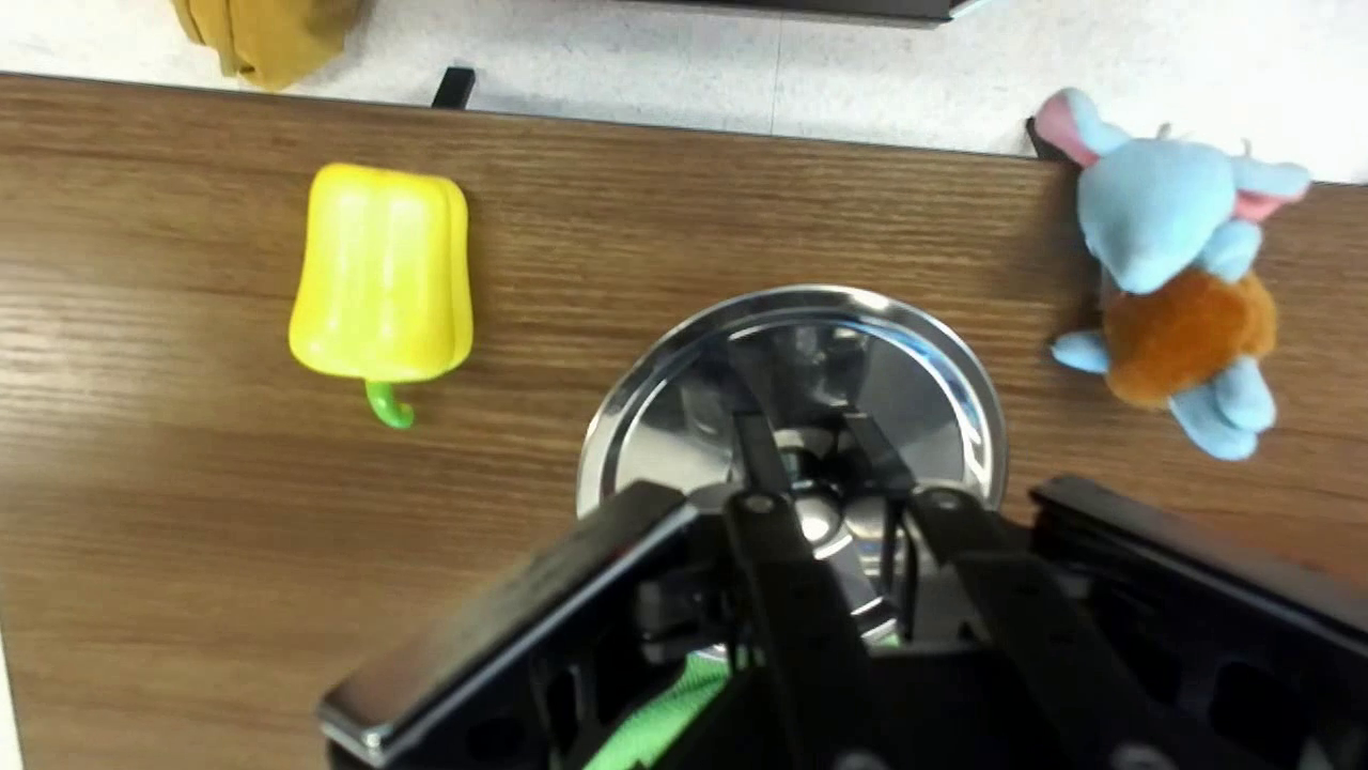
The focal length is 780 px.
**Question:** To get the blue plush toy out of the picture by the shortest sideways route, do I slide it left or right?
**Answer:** right

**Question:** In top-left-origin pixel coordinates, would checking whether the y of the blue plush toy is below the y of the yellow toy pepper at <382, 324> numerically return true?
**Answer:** yes

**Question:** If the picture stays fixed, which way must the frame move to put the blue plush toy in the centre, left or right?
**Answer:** right

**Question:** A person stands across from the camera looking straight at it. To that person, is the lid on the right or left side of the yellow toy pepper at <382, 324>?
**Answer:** left

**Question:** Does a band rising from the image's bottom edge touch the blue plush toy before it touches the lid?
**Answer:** no

